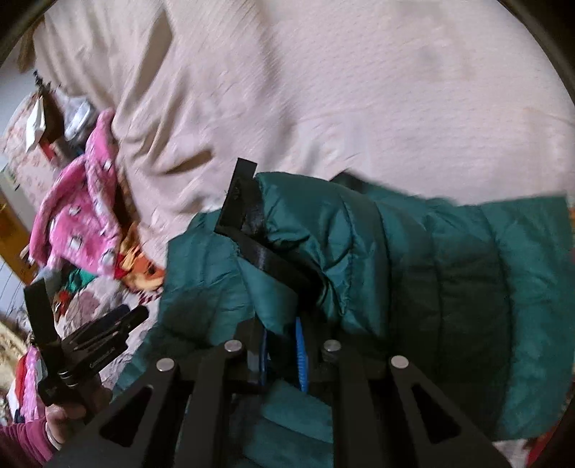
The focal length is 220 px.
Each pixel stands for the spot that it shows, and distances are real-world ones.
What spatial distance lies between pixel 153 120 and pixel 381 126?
46.0 centimetres

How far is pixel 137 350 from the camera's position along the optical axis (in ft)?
0.94

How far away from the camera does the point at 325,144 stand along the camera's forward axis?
260 millimetres

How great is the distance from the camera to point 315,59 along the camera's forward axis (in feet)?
0.69

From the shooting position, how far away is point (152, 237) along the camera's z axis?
0.50m

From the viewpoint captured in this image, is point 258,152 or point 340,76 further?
point 258,152

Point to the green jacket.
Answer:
[449,270]

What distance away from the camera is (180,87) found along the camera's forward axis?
318 mm

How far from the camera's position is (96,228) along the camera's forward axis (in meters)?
0.52

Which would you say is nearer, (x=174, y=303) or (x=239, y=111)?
(x=239, y=111)

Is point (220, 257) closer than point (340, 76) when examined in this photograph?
No

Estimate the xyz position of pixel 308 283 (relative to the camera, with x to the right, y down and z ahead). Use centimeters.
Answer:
(1.4, 1.7, 9.8)

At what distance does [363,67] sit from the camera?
187 mm

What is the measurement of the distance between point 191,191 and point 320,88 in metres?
0.29

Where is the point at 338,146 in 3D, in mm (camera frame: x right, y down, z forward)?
(77, -126, 252)

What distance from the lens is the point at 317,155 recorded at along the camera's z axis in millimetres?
270

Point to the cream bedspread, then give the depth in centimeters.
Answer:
(323, 90), 23.0 centimeters

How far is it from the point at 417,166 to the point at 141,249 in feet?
1.99

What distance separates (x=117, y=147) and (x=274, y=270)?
2.465 ft
